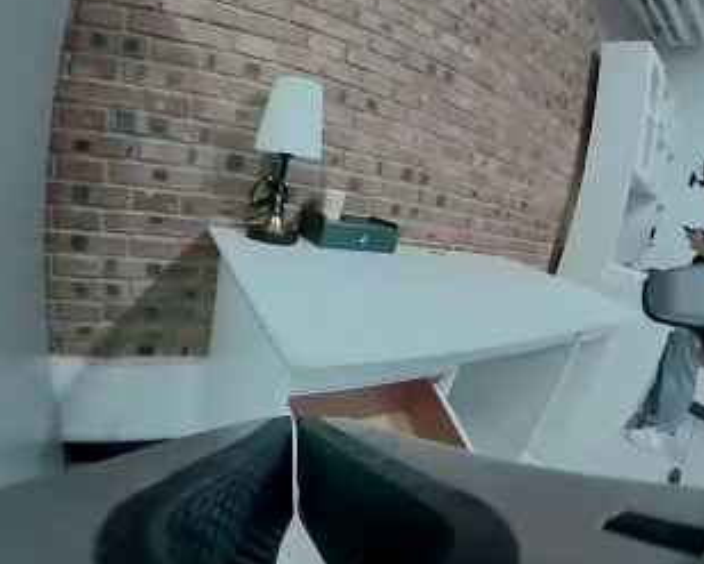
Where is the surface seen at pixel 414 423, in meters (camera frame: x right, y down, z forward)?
(0.130, 0.286, 0.684)

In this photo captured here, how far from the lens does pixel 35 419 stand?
0.54 metres

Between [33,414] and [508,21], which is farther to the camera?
[508,21]

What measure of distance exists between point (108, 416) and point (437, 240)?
130.9cm

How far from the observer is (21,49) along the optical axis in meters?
0.29

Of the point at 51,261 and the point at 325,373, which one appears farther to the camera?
the point at 51,261

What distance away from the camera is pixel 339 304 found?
0.57m

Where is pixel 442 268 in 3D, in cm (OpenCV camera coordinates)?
(27.2, -3.9, 104.0)

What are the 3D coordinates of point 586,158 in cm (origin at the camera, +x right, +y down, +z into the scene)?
(131.4, -64.8, 170.2)

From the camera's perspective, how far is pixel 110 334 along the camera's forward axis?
32.44 inches

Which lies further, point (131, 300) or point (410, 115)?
point (410, 115)

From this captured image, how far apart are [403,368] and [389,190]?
2.569 ft

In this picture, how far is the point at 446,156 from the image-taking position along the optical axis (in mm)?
1228

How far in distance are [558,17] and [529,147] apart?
720 millimetres

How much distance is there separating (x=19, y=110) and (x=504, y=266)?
1.51 m

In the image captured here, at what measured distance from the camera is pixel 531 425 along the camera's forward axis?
1.02 metres

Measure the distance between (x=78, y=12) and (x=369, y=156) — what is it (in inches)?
35.24

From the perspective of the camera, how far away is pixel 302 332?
44.9 centimetres

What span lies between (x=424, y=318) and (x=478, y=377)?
0.74 metres

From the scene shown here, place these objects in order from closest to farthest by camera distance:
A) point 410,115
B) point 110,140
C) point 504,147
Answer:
point 110,140
point 410,115
point 504,147

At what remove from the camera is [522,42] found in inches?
49.24

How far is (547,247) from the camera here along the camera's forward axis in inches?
72.88

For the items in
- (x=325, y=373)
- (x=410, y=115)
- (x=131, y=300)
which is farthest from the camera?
(x=410, y=115)
